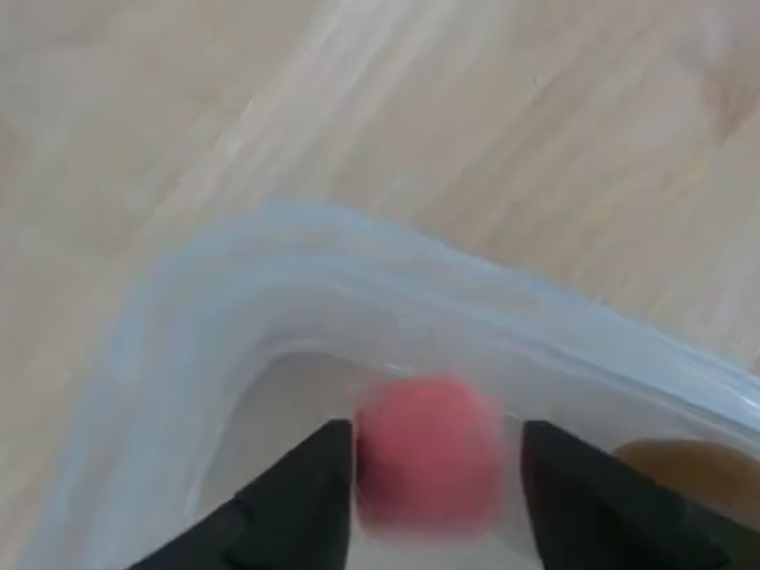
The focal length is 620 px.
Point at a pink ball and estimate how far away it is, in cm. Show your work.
Location: (427, 423)
Edge pixels: (428, 375), (428, 531)
Size in pixels = 531 − 375 = 156 px
True size ≈ 2.7 cm
Depth = focal length × true size ÷ size in pixels = 620 × 2.7 ÷ 156 = 10.7 cm
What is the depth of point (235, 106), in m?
0.125
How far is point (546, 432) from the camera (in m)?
0.099
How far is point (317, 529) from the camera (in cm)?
7.5
